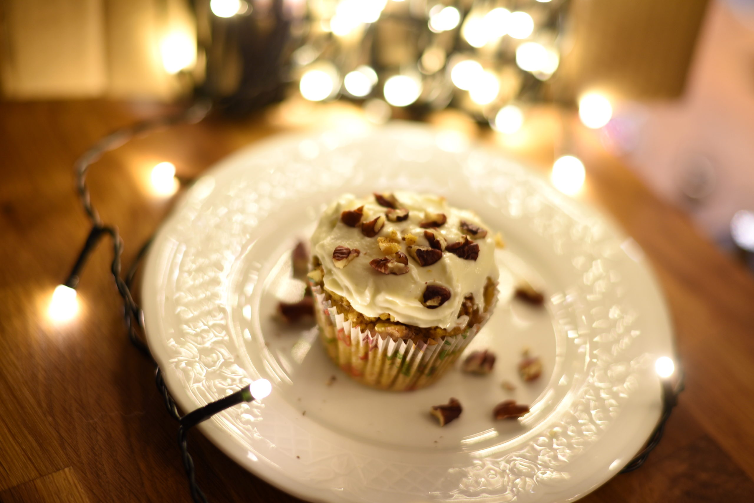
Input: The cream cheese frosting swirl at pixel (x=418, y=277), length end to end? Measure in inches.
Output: Roughly 2.7 inches
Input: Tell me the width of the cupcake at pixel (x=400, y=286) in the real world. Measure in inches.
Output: Roughly 2.8 inches
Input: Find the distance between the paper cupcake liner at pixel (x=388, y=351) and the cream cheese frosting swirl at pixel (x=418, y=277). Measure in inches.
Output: Roughly 1.3 inches
